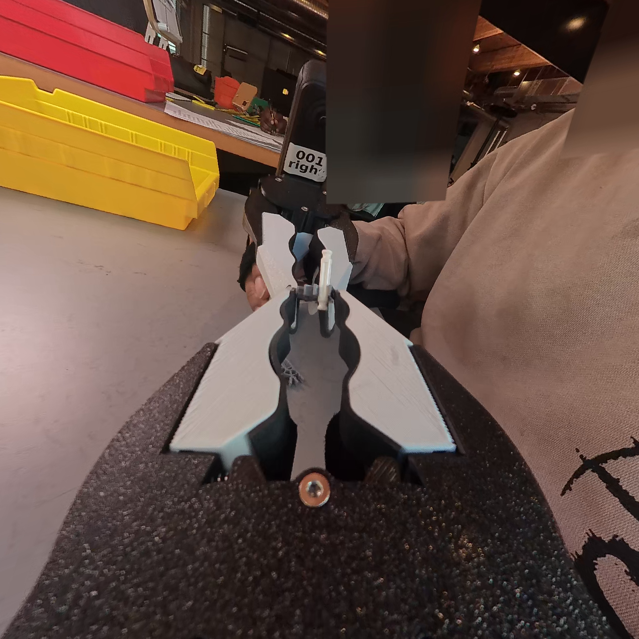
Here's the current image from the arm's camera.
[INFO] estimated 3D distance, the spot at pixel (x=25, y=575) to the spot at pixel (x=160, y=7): 123.5 centimeters.
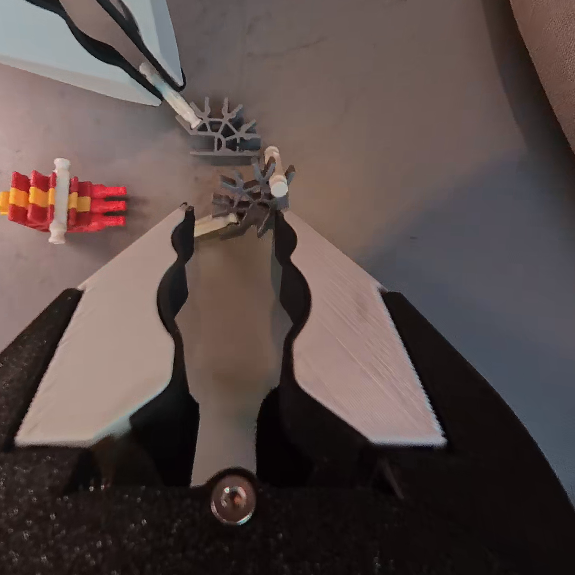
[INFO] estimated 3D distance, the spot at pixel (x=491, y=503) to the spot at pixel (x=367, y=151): 13.1 centimeters.
